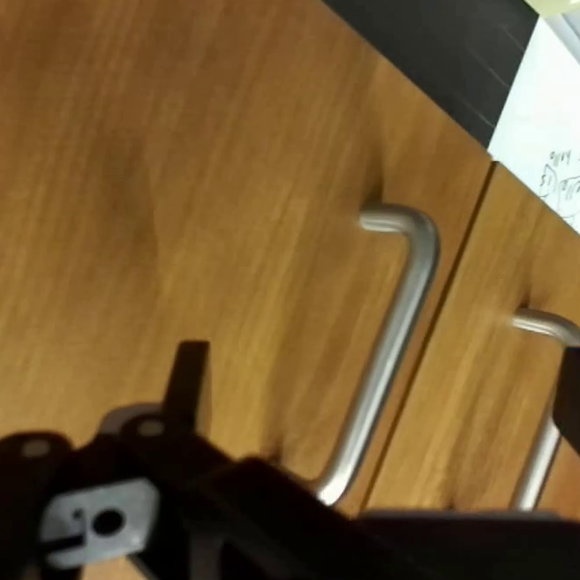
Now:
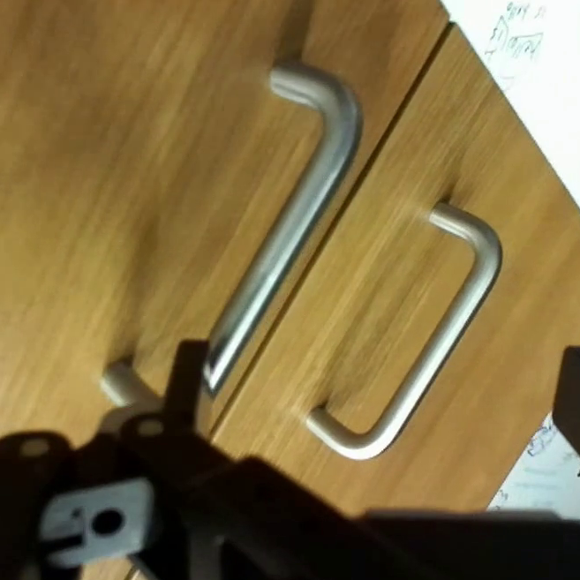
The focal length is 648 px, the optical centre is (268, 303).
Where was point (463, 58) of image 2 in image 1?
[512, 186]
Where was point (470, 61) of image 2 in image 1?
[518, 188]
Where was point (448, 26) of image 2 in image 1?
[493, 164]
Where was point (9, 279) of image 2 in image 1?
hidden
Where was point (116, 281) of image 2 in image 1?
[261, 388]
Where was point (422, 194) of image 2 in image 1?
[502, 301]
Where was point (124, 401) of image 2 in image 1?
hidden
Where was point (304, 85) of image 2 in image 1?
[387, 218]
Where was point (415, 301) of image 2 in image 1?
[517, 401]
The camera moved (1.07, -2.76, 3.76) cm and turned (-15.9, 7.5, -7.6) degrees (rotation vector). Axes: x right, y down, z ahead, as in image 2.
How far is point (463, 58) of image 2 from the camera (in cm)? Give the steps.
Same point in image 1: (512, 186)
Lens distortion: small
With the camera's turn undone = (512, 186) rotated by (15.9, -7.5, 7.6) degrees = (461, 26)
Shift in y = 26 - 58 = -32 px
Pixels from centre = 26 - 303 = -277 px
Depth = (focal length * move down - pixels from centre * move ahead) / shift = (648 * (-2.76) - (-277) * 3.76) / (-32) = (-1788.48 - (-1041.52)) / (-32) = -746.96 / (-32) = 23.3 cm
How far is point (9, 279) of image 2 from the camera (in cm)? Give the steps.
Same point in image 1: hidden, so can't triangulate
Estimated depth ~ 15.2 cm
